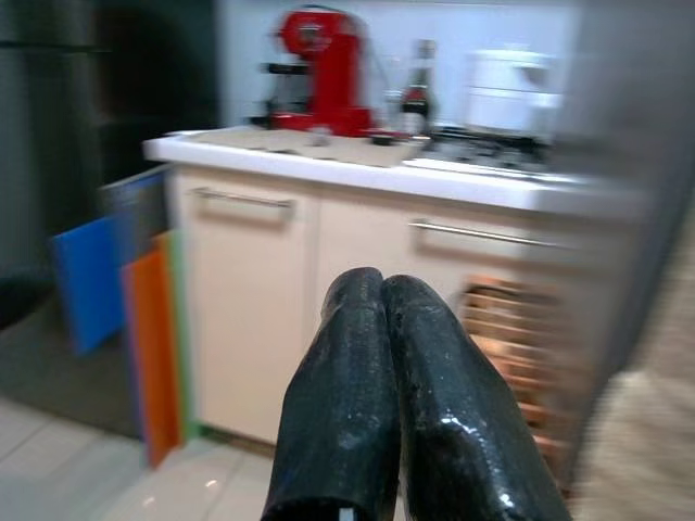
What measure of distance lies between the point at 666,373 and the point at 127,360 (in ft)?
3.307

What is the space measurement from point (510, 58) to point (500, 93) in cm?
7.0

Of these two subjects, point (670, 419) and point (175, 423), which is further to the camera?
point (175, 423)

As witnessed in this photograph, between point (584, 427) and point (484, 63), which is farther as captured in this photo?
point (484, 63)

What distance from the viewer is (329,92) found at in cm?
101.1

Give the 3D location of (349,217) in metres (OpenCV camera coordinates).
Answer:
(0.006, -0.068, 0.787)

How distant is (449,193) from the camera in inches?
27.80

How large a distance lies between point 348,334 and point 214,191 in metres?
0.840

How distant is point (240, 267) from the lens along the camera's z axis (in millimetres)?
888

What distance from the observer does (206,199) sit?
867 mm

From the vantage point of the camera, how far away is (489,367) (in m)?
0.066

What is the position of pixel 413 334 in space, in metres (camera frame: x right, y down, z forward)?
(0.011, 0.013, 0.069)

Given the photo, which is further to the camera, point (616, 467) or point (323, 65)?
point (323, 65)

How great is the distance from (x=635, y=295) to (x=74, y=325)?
0.908 meters

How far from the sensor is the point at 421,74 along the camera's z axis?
40.99 inches

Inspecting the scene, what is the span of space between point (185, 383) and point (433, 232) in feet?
2.206

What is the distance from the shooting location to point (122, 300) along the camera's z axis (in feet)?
2.989

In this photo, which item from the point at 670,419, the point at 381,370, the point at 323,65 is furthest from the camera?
the point at 323,65

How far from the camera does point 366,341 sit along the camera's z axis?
2.68 inches

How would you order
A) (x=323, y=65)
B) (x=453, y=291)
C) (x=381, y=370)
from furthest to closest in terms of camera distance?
(x=323, y=65) → (x=453, y=291) → (x=381, y=370)

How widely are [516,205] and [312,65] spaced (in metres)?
0.593

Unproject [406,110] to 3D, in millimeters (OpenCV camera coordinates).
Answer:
(145, -346, 1042)

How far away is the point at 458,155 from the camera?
2.649 feet
